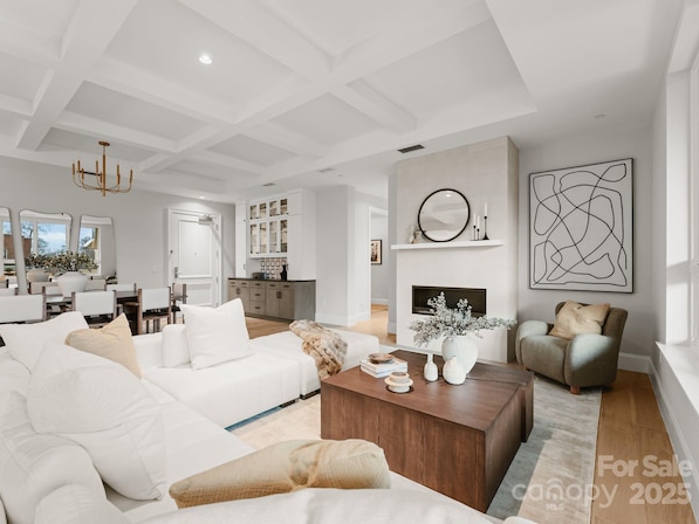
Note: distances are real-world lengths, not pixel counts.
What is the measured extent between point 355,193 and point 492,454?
534 centimetres

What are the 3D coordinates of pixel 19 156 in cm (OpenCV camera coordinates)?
(-439, -141, 462)

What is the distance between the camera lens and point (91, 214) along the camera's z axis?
583 centimetres

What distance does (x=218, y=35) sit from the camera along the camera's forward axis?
2.59m

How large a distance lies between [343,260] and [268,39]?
4.22 metres

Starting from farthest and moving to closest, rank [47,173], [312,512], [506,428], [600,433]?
[47,173], [600,433], [506,428], [312,512]

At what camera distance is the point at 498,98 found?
3529 millimetres

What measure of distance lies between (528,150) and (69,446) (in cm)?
485

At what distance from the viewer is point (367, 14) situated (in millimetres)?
2410

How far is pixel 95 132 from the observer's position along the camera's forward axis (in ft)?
13.3

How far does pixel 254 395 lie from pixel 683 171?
133 inches

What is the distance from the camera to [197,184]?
661 cm

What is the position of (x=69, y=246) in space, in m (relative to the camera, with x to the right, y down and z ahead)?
(-4.45, -0.25, 5.53)

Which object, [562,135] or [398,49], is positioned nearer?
[398,49]

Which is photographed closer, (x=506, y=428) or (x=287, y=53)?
(x=506, y=428)

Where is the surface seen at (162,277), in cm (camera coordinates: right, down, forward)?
(-371, 31, 692)

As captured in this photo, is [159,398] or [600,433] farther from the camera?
[600,433]

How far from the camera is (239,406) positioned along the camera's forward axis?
2.32m

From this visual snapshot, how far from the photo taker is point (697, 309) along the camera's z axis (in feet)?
7.60

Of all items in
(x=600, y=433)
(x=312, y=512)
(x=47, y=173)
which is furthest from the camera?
(x=47, y=173)

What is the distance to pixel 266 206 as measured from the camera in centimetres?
740

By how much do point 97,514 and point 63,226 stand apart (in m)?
6.39

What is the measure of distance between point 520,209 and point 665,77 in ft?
6.10
